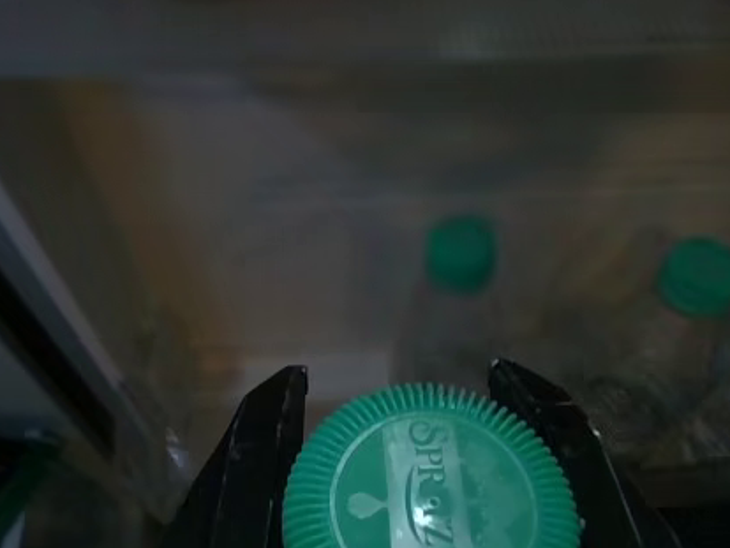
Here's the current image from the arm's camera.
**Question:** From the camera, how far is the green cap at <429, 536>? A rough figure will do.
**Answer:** Approx. 7 cm

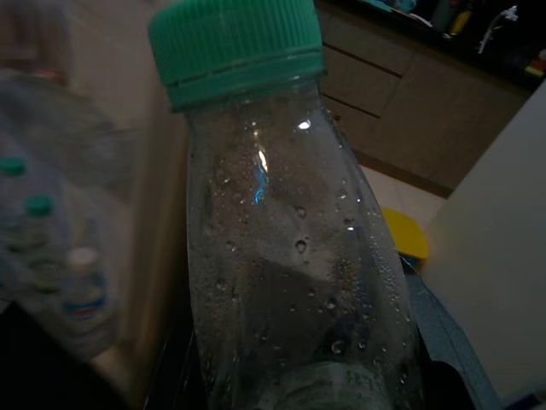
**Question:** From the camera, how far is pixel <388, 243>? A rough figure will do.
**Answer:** Approx. 7 cm

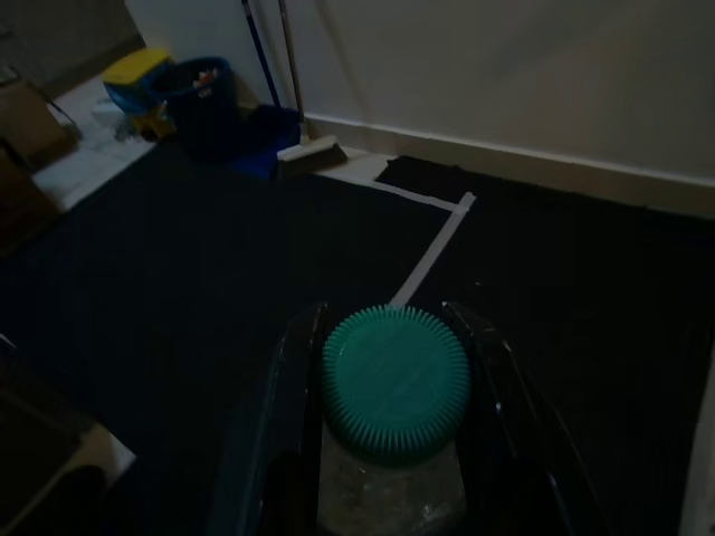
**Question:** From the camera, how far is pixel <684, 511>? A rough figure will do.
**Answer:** Approx. 76 cm

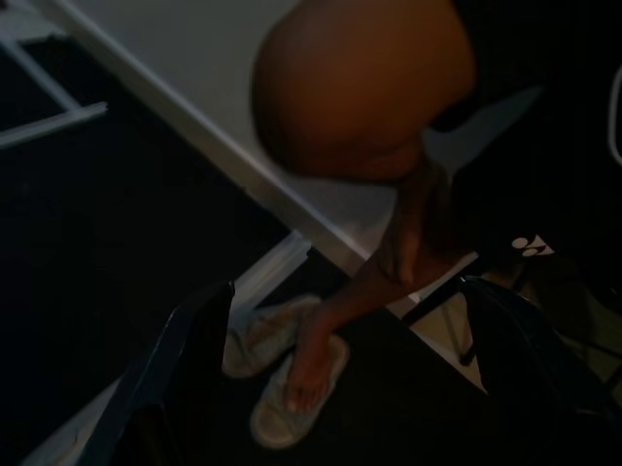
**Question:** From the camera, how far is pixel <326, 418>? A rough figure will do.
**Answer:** Approx. 83 cm

